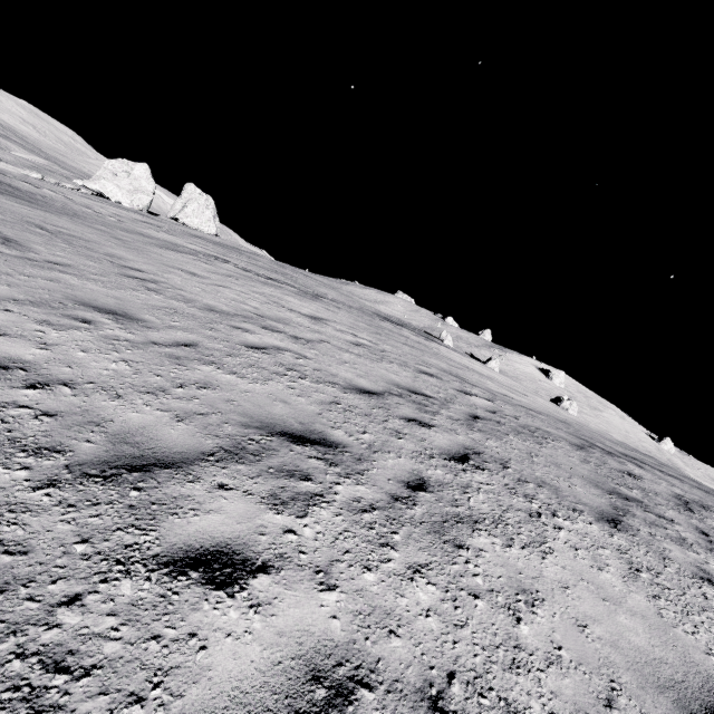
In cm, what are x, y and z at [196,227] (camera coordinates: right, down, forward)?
(-2392, -1942, 5334)

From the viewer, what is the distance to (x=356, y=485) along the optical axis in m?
3.67

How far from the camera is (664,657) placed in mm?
2918

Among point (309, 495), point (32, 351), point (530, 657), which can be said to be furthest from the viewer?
point (32, 351)

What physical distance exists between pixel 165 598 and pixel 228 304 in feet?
26.9

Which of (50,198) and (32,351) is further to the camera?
(50,198)

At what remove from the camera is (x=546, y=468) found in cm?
614

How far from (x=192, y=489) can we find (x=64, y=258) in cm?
780

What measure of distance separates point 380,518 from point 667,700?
2.35 metres

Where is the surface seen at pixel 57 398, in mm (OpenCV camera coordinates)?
(-2830, 395, 3373)

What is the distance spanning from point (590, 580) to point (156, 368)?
541 centimetres

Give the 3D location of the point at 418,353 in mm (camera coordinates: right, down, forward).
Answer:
(2331, -147, 13438)

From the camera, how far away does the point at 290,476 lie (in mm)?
3453

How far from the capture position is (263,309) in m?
10.3

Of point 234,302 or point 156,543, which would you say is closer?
point 156,543

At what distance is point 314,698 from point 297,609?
1.54 feet

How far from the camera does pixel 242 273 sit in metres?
15.1

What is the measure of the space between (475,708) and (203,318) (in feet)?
23.4

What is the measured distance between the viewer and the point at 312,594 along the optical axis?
2.39 m

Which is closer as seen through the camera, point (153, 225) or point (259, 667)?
point (259, 667)

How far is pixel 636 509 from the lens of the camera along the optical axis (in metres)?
5.91

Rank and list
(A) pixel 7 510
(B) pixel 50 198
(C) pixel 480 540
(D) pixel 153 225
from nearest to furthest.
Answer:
(A) pixel 7 510 → (C) pixel 480 540 → (B) pixel 50 198 → (D) pixel 153 225

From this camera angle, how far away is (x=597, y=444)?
10.4 meters
